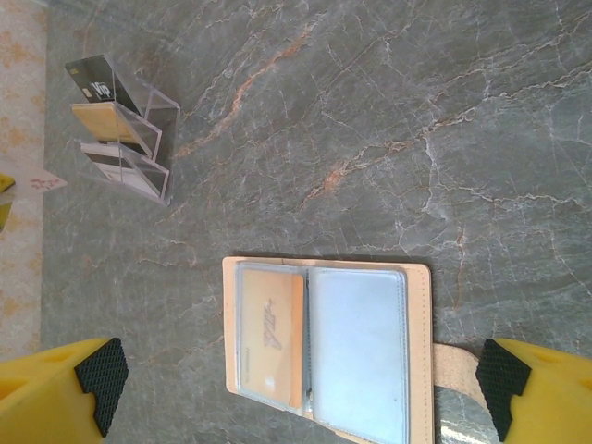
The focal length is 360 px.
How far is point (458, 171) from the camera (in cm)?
18.2
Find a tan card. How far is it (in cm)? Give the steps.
Location: (272, 304)
Edges: (270, 398), (272, 272)
Apparent span = sqrt((272 - 270)**2 + (398 - 272)**2) = 126 px
Real span ~ 8.6 cm
Distance = focal length * real span / apparent span = 360 * 8.6 / 126 = 24.6 cm
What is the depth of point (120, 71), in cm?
29.5
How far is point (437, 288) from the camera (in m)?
0.187
